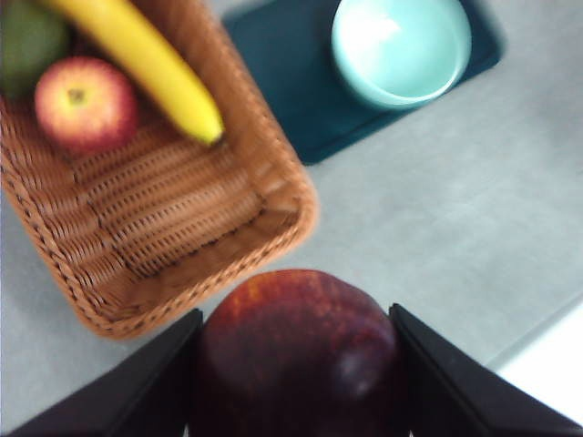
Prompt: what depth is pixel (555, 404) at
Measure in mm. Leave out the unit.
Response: 424

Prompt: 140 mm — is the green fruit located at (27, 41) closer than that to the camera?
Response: No

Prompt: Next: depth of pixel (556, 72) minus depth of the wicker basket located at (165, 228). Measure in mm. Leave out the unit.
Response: 94

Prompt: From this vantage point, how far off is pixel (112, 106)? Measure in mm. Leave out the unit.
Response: 304

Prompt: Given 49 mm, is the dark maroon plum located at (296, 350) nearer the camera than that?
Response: No

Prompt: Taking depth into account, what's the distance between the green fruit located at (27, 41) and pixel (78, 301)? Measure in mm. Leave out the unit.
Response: 200

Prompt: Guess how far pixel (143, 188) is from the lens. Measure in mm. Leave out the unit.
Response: 365

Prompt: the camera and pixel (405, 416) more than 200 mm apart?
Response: No

